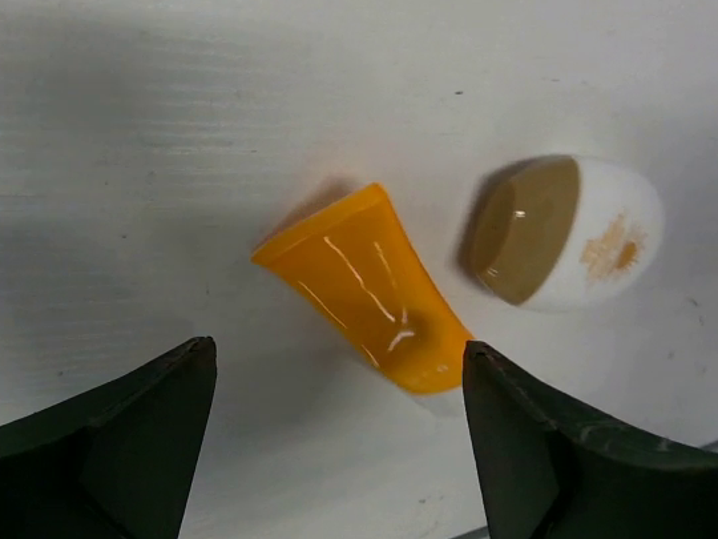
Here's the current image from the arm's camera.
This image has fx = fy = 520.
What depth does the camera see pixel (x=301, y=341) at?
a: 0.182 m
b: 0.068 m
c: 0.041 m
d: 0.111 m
a: 0.182 m
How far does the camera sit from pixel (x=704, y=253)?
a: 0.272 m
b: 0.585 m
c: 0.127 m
a: 0.272 m
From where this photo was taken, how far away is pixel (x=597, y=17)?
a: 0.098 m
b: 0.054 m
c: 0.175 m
c: 0.175 m
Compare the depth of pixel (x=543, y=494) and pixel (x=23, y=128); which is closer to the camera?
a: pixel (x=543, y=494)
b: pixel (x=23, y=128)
a: pixel (x=543, y=494)
